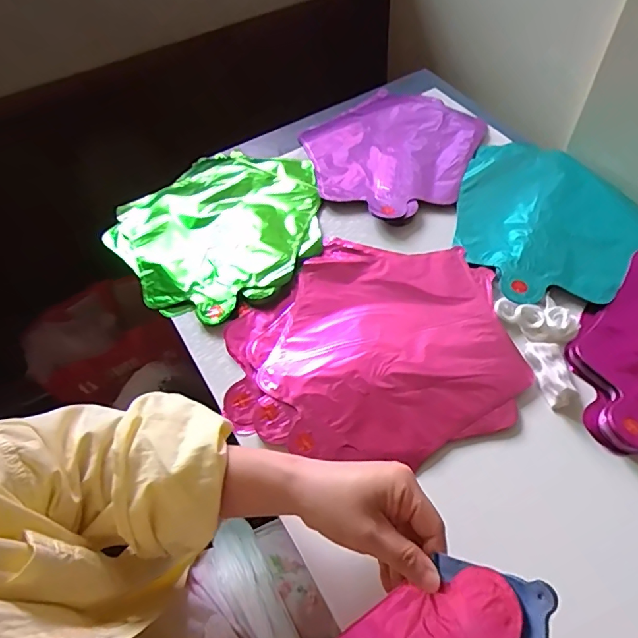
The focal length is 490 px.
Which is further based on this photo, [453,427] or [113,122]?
[113,122]

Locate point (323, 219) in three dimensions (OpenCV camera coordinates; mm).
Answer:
(5, -119, 587)

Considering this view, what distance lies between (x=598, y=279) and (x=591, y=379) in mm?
118

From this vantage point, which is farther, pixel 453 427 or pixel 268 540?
pixel 268 540

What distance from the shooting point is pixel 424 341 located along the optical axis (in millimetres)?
467

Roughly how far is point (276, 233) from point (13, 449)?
1.131 feet

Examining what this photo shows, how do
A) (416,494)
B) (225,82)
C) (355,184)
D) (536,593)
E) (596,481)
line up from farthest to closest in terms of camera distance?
(225,82), (355,184), (596,481), (416,494), (536,593)

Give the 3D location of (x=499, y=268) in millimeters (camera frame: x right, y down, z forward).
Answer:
(189, -53, 510)

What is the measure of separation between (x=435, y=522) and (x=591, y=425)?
0.204 metres

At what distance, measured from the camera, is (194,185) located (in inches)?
25.10

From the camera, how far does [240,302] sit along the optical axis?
0.508 meters

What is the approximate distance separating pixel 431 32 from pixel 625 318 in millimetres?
975

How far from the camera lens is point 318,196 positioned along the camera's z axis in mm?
601

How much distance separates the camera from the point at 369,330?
0.479 meters

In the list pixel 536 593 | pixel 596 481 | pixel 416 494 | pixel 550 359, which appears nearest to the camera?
pixel 536 593

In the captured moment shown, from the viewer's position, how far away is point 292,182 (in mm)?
615

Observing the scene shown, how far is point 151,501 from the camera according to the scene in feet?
1.125

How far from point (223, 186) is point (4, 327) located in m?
0.779

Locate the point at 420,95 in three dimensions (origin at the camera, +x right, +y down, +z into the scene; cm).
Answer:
(15.1, -33.2, 72.4)

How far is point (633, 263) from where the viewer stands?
50.7 cm

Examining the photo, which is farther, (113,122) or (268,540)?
(113,122)

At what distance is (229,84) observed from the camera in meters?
0.823

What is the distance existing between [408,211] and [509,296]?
15.7cm
